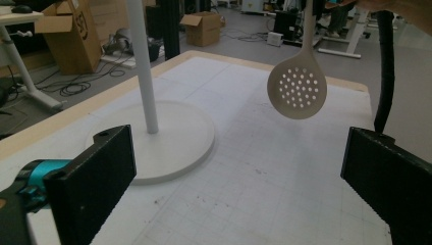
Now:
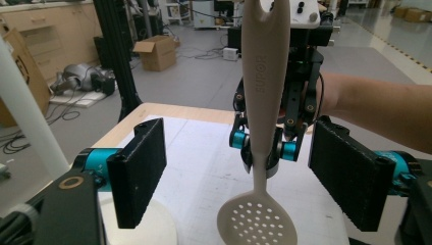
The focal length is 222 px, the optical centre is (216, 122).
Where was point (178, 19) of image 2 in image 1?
[227, 2]
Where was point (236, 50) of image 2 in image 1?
[282, 35]
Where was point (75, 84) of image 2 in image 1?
[125, 45]
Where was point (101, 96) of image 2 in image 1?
hidden
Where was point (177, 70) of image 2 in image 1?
[219, 48]
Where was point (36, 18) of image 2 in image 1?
out of view
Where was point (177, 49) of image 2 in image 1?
[222, 29]
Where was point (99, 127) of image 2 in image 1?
hidden
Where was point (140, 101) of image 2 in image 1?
hidden
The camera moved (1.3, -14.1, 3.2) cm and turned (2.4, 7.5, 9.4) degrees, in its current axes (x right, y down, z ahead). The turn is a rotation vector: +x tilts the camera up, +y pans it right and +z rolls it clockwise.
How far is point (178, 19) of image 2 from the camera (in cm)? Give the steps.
Match in image 1: (227, 2)
Lens distortion: small
Without the rotation = (227, 2) rotated by (-2.4, -7.5, -9.4) degrees = (179, 15)
Shift in y = 15 - 19 = -4 px, too small to triangulate
Estimated depth ≈ 461.9 cm
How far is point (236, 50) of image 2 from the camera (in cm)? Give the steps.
Match in image 1: (282, 35)
Lens distortion: small
Without the rotation = (282, 35) rotated by (-2.4, -7.5, -9.4) degrees = (237, 41)
Shift in y = 41 - 50 = -9 px, too small to triangulate
Estimated depth ≈ 315.1 cm
